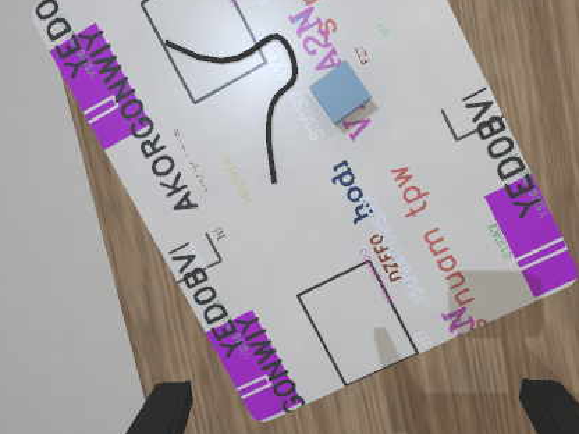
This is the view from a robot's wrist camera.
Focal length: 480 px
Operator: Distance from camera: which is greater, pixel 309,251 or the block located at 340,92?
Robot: pixel 309,251
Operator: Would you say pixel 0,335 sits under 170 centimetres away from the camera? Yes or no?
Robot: Yes
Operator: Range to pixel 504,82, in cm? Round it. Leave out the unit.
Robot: 39
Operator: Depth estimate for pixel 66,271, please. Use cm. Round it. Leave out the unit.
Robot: 121
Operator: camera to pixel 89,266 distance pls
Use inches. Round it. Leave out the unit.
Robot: 47
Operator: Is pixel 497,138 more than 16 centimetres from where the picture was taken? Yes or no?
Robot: Yes
